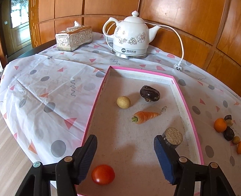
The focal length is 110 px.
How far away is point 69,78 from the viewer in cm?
29.8

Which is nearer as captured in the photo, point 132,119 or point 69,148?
point 69,148

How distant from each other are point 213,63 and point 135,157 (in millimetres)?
531

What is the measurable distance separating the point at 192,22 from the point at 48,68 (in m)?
0.608

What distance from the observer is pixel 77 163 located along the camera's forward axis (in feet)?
0.217

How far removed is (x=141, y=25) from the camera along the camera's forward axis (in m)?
0.358

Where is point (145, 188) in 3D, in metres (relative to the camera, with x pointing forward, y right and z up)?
(0.120, 0.034, -0.128)

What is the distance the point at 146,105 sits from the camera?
242 millimetres

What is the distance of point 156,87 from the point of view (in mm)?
294

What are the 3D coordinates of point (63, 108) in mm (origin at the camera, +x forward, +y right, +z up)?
(216, -121, -21)

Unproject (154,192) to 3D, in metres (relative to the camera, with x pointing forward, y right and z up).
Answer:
(0.114, 0.048, -0.134)

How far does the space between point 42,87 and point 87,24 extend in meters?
0.557

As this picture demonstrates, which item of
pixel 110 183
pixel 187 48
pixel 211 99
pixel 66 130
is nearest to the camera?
pixel 110 183

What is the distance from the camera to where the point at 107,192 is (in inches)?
4.46

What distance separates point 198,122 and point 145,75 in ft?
0.626

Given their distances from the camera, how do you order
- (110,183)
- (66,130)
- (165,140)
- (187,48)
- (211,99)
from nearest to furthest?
(110,183)
(165,140)
(66,130)
(211,99)
(187,48)

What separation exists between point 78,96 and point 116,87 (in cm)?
9.3

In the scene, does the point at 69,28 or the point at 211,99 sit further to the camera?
the point at 69,28

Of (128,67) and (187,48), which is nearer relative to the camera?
(128,67)

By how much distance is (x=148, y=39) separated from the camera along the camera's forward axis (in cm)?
39.2

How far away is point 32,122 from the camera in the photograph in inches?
7.18

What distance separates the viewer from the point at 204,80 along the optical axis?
38.2 centimetres

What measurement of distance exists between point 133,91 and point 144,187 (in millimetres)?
209
